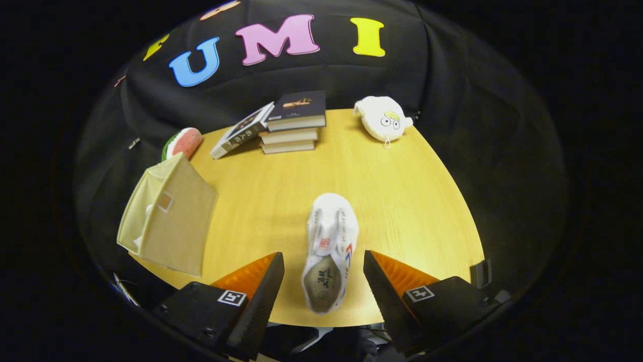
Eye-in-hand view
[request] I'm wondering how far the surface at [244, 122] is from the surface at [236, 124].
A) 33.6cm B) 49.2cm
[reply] A) 33.6cm
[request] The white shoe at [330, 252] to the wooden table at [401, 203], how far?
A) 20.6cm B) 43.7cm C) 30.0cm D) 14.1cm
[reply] A) 20.6cm
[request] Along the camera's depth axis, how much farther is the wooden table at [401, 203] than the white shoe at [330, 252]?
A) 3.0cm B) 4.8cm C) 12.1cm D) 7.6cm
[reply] C) 12.1cm
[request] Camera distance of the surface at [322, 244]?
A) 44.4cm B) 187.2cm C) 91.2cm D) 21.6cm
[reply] D) 21.6cm
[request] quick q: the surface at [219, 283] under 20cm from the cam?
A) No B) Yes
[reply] B) Yes
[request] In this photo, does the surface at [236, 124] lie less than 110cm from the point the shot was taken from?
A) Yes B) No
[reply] A) Yes
